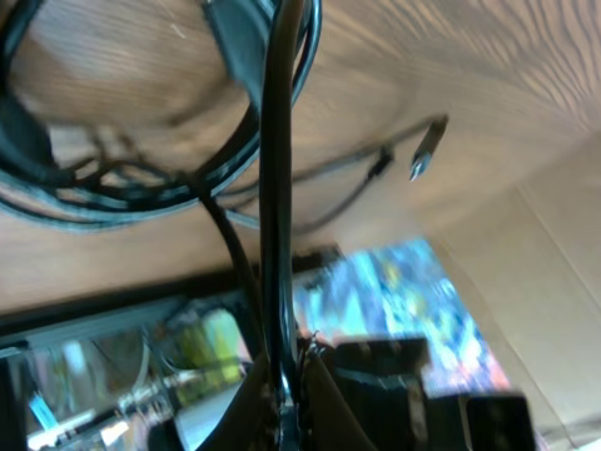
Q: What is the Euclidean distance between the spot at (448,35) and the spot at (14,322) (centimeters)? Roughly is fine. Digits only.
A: 34
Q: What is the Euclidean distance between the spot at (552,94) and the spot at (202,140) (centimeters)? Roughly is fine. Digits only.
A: 35
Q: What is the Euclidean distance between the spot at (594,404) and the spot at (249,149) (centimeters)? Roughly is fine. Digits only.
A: 83
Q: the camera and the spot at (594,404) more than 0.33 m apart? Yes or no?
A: yes
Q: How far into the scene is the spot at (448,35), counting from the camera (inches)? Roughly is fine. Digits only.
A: 9
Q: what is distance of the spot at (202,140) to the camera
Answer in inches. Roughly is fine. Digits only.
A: 8
